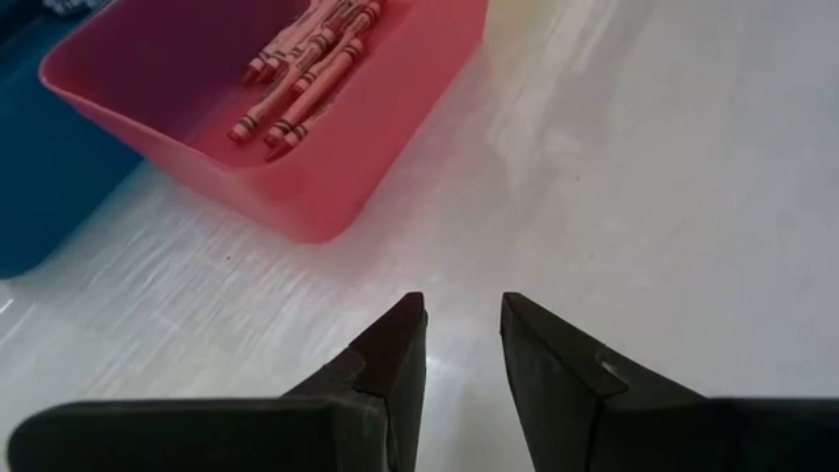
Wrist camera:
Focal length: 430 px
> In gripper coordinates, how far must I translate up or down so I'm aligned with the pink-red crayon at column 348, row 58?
The gripper should go 7.2 cm up.
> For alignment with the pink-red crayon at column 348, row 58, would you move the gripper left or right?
Going by the photo, left.
